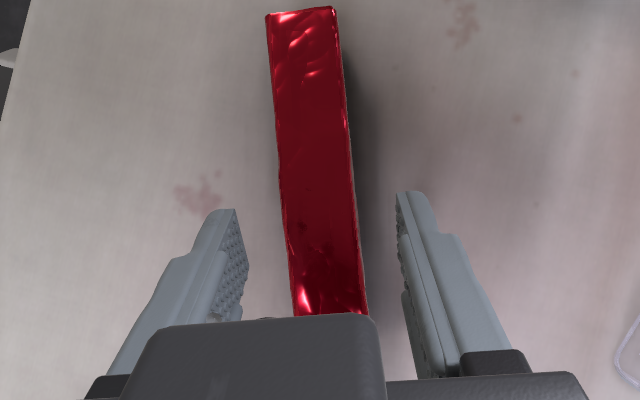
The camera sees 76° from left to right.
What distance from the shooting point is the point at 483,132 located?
204 mm

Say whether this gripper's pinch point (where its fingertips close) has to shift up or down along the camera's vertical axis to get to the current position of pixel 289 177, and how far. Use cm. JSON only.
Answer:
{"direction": "up", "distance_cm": 2.1}

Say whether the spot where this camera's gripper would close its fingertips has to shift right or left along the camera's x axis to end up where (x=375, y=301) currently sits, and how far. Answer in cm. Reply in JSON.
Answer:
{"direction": "right", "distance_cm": 2.8}

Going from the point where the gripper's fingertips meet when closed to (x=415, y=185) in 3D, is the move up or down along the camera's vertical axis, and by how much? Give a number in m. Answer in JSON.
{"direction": "up", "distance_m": 0.019}

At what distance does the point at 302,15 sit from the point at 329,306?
0.122m

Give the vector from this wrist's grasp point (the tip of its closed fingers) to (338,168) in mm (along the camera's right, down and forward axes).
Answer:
(8, -25, 14)

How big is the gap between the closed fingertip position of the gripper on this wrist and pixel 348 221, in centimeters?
1.8

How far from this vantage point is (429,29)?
20.8 centimetres

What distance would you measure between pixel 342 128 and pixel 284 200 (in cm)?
3.8

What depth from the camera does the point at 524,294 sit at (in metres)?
0.201

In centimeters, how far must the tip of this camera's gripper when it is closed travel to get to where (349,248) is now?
2.0

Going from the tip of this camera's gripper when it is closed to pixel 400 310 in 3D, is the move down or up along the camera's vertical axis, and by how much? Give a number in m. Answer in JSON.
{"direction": "down", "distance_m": 0.043}

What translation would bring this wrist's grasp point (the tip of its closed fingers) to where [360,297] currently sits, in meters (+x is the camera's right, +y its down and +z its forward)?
(0.017, 0.028, 0.012)

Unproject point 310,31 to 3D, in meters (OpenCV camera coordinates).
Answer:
(-0.004, -0.071, 0.173)

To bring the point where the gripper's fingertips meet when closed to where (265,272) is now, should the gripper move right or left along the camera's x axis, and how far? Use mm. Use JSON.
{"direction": "left", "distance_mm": 27}

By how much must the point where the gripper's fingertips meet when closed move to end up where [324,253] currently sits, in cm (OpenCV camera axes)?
(0.2, 1.0, 1.3)

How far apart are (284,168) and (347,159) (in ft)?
0.087

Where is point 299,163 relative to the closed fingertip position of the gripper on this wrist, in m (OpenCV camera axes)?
(-0.008, -0.027, 0.014)

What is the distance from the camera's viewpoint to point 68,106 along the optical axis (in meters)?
0.223

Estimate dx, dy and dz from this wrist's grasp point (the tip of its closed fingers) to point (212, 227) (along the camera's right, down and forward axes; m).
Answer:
(-0.036, -0.003, -0.017)
